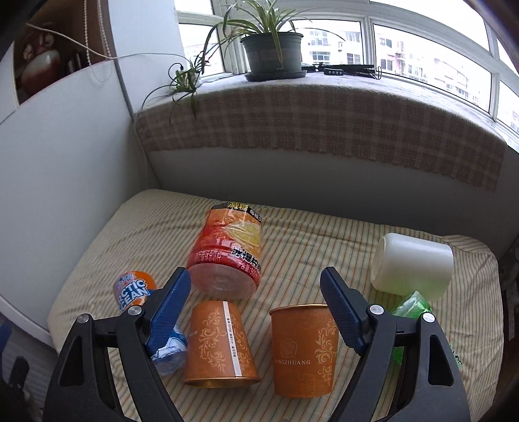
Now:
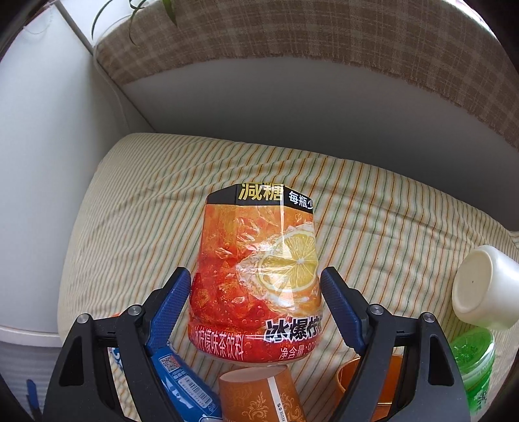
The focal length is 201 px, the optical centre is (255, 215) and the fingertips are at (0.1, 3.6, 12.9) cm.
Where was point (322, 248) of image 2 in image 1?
[266, 252]
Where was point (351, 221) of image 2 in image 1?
[286, 238]
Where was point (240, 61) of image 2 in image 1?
[232, 150]
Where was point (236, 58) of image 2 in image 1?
[229, 148]
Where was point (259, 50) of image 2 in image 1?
[242, 143]
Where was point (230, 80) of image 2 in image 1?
[224, 162]
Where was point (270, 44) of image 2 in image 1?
[249, 140]
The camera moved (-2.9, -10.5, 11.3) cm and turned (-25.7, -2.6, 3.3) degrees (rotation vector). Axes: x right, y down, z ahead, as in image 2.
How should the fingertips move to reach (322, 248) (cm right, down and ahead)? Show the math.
In image 1: (266, 252)
Lens distortion: small
Corrected for the turn = (266, 252) rotated by (25.7, 2.6, -3.3) degrees = (275, 159)
Disparity in y = 159 - 248 = -89 px
Pixels from centre = 159 - 215 = -56 px
Depth = (focal length * move down - pixels from centre * move ahead) / disparity = (201 * (-10.5) - (-56) * 11.3) / (-89) = (-2110.5 - (-632.8)) / (-89) = -1477.7 / (-89) = 16.6 cm
Right of the camera: about 5.8 cm
Down from the camera: about 2.8 cm
Offset = (right, down, depth) - fingertips = (5.8, 2.8, 16.6) - (0.1, 3.6, 12.9) = (5.7, -0.8, 3.7) cm
Between the fingers? no
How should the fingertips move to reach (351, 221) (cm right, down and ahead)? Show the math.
In image 1: (286, 238)
Lens distortion: small
Corrected for the turn = (286, 238) rotated by (25.7, 2.6, -3.3) degrees = (296, 143)
Disparity in y = 143 - 221 = -78 px
Pixels from centre = 143 - 215 = -72 px
Depth = (focal length * move down - pixels from centre * move ahead) / disparity = (201 * (-10.5) - (-72) * 11.3) / (-78) = (-2110.5 - (-813.6)) / (-78) = -1296.9 / (-78) = 16.6 cm
Right of the camera: about 8.6 cm
Down from the camera: about 0.5 cm
Offset = (right, down, depth) - fingertips = (8.6, 0.5, 16.6) - (0.1, 3.6, 12.9) = (8.5, -3.1, 3.7) cm
Between the fingers? no
